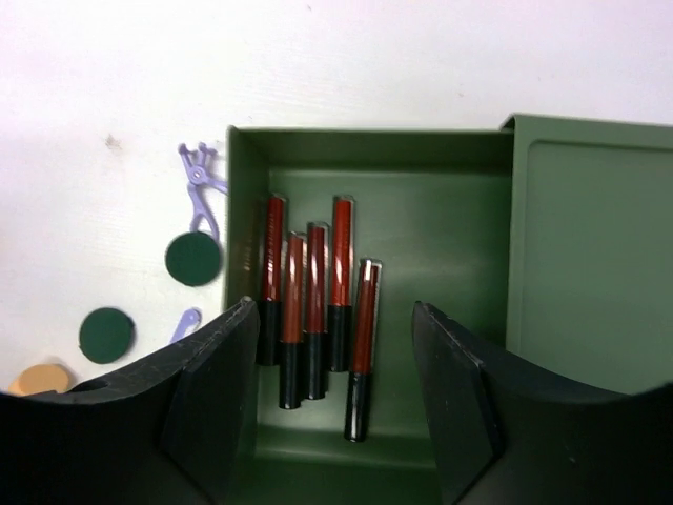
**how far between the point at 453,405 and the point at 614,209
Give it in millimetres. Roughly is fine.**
143 millimetres

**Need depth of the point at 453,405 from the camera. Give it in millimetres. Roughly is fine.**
90 millimetres

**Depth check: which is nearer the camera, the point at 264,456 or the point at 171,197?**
the point at 264,456

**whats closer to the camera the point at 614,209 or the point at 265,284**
the point at 614,209

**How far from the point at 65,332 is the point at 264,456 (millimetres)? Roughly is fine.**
270 millimetres

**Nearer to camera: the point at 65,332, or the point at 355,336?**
the point at 355,336

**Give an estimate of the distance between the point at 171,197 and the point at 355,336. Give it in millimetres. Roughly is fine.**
256 millimetres

